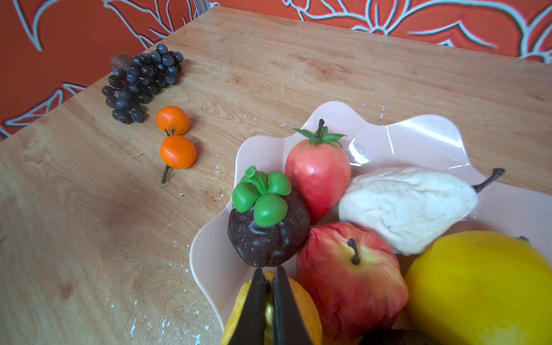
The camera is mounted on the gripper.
<question>Should you shift left or right to be lined up with the pink fruit bowl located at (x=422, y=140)?</question>
<answer>right</answer>
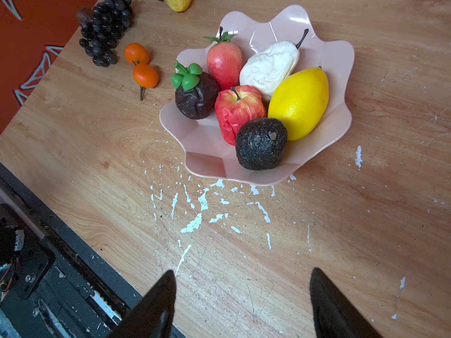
<question>Should you shift left or right to be lined up with the fruit bowl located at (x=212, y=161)?</question>
<answer>left</answer>
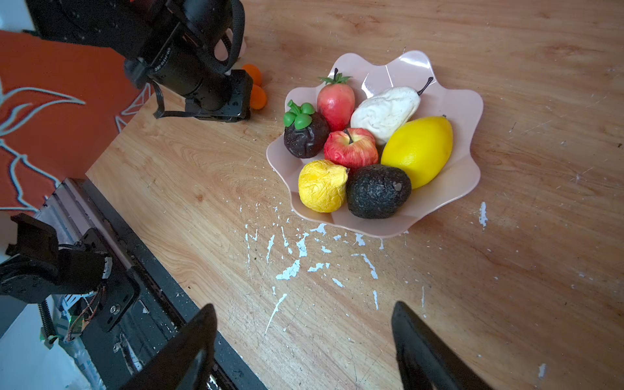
<question>Should you shift left or right to be lined up with the strawberry?</question>
<answer>right</answer>
